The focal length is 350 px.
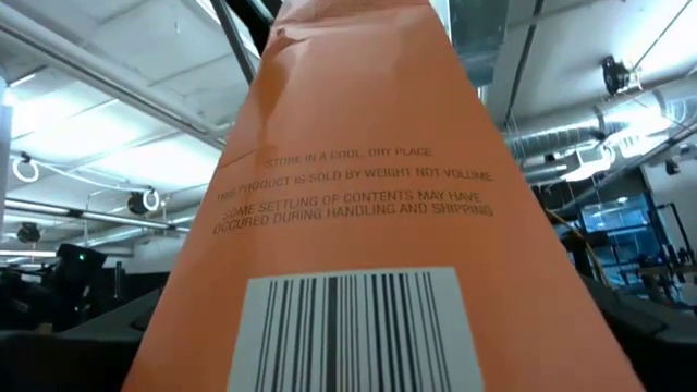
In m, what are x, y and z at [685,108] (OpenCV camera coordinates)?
(4.025, -1.053, 4.131)

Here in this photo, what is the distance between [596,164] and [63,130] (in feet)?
21.59

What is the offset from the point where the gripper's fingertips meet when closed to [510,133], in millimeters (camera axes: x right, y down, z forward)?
(2236, -889, 4651)

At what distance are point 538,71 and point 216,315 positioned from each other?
4633 millimetres

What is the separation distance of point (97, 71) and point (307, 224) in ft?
11.25

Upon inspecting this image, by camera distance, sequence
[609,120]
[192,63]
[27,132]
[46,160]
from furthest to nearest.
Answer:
1. [609,120]
2. [46,160]
3. [27,132]
4. [192,63]

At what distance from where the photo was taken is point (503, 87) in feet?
13.46

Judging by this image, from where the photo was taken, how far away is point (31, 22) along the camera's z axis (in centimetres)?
228.6

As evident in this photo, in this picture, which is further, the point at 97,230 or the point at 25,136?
the point at 97,230

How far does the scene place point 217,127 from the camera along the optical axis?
369.3 centimetres

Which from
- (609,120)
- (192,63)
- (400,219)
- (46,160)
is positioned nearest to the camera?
(400,219)

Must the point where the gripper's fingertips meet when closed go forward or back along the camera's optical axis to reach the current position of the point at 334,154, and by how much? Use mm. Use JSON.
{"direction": "back", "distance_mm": 40}

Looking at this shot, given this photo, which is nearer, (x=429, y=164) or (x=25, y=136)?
(x=429, y=164)

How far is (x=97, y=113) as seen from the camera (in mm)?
3292

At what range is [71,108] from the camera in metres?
3.17

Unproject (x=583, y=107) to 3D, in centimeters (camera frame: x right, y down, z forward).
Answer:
(308.2, -116.6, 451.3)

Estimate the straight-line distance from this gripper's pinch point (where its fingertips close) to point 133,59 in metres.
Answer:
3.41

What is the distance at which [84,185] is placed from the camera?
170.01 inches

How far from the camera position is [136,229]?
16.333 feet

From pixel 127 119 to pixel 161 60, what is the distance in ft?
2.93

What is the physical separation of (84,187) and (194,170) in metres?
1.34

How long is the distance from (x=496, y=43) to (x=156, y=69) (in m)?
2.85

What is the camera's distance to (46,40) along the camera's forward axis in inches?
93.84

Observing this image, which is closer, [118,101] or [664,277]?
[118,101]

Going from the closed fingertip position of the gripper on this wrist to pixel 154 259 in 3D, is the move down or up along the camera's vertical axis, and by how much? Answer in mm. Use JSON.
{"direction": "down", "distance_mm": 844}

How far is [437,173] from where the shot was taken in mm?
66

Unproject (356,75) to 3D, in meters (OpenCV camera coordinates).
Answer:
(0.003, -0.029, 0.084)
